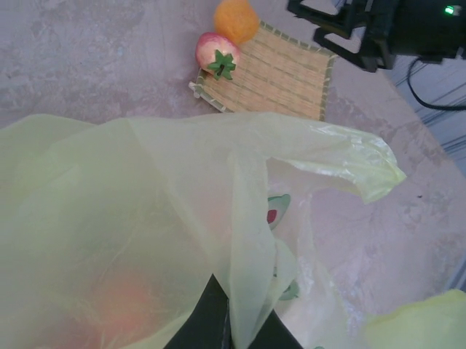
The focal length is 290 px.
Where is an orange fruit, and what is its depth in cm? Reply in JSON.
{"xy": [237, 21], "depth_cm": 39.1}
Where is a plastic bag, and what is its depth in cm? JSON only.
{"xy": [124, 211], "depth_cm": 27.8}
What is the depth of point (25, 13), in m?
0.347
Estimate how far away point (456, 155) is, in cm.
61.1
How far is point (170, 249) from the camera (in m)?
0.276
